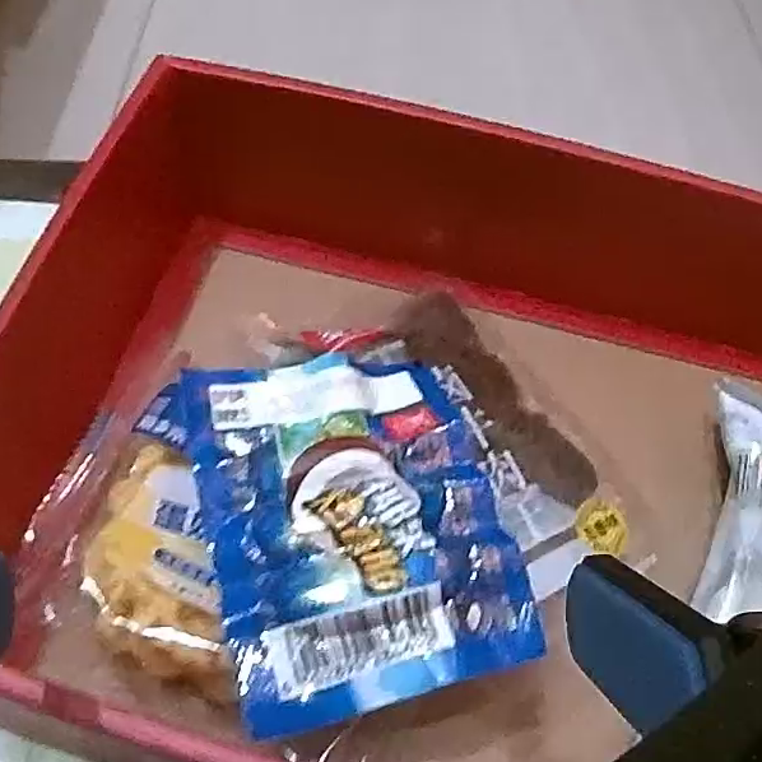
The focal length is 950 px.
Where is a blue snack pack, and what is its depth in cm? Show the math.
Pixel: (365, 557)
Endpoints: (213, 558), (493, 495)
Span in pixels = √((493 − 213)² + (558 − 495)²) = 287 px
Physical span ≈ 6.7 cm
Depth = focal length × physical span / span in pixels = 950 × 6.7 / 287 = 22.2 cm
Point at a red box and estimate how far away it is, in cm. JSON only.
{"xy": [605, 247], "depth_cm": 27.7}
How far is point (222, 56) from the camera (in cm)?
79.0
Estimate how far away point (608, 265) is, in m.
0.28
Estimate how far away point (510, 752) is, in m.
0.22
